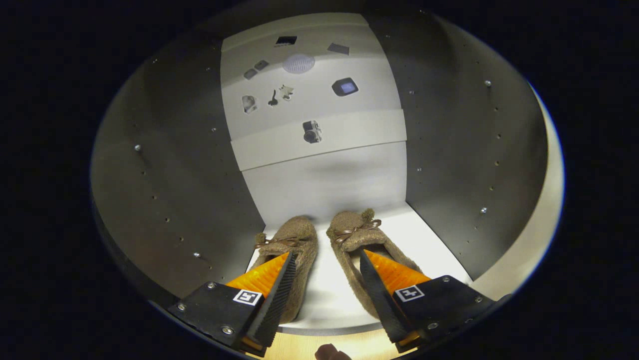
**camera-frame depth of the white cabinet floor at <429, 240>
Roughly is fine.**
22cm from the camera.

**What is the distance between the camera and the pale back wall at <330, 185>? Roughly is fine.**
Its depth is about 32cm.

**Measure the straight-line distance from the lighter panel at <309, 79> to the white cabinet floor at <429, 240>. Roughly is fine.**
I get 38cm.

